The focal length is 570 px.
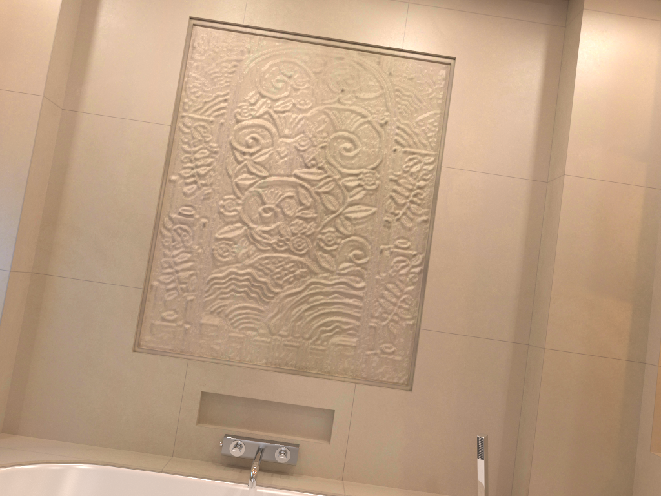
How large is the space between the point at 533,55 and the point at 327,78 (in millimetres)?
831

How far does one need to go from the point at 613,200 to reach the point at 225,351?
155 cm

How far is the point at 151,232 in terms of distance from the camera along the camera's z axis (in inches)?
86.4

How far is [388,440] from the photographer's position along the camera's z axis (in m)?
2.16

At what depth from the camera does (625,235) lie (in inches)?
82.5

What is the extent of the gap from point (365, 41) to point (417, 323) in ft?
3.72

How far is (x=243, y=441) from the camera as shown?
6.90 feet

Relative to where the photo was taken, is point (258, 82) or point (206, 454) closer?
point (206, 454)

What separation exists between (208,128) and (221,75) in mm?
220

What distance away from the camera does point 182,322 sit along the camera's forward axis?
7.21 ft

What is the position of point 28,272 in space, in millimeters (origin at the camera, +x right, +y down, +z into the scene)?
(-1132, 93, 2143)

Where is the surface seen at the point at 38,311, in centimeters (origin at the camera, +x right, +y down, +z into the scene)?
(-110, 24, 216)

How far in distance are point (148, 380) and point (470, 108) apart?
5.35 feet

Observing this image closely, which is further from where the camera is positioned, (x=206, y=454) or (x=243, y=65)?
(x=243, y=65)

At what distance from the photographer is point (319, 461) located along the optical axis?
2.15 meters

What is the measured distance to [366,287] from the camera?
2230 mm

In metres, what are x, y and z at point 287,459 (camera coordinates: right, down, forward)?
(-0.16, 0.77, 2.10)

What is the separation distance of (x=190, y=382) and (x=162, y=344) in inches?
7.1

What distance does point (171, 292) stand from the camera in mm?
2207

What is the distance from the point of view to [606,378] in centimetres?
205
